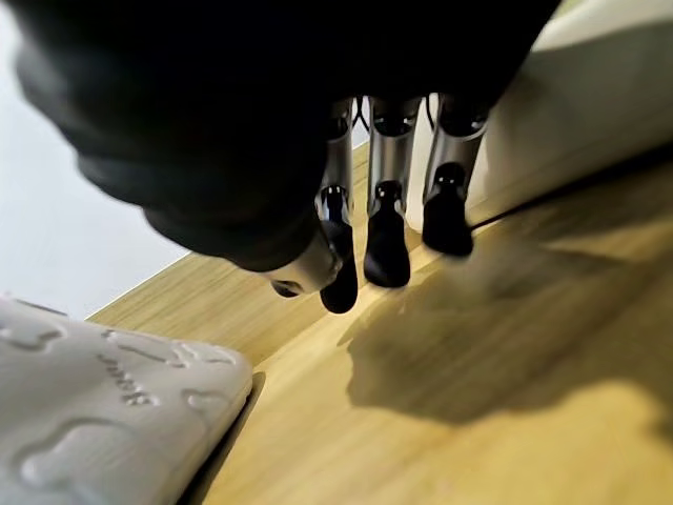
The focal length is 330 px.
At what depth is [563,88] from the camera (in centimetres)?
10.8

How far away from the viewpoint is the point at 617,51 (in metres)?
0.10

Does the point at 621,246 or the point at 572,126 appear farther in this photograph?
the point at 572,126

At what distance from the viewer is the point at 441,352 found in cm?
7.0

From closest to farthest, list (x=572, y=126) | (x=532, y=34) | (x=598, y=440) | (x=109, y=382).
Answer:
(x=598, y=440), (x=532, y=34), (x=109, y=382), (x=572, y=126)

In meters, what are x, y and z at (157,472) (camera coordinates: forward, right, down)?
(0.073, -0.037, 0.046)

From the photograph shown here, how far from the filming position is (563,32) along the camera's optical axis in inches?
4.22

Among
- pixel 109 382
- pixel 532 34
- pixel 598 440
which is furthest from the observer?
pixel 109 382

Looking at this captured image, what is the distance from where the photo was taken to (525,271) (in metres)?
0.08

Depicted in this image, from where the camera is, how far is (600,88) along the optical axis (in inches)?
4.15

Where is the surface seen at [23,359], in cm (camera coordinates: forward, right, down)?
(7.5, -6.8, 2.1)

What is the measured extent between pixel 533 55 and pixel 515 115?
0.02 metres

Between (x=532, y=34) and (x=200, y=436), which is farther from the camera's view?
(x=200, y=436)

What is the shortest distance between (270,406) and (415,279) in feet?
0.22

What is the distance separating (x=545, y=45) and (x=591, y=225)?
67mm

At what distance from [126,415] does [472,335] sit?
81 millimetres

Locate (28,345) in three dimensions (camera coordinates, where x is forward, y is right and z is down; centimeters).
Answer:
(7.8, -7.0, 1.9)

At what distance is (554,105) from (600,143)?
20 mm

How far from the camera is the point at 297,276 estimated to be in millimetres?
76

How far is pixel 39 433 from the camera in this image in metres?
0.07

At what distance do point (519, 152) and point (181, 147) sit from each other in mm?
123

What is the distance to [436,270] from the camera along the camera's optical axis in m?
0.12

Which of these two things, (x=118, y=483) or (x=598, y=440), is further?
(x=118, y=483)
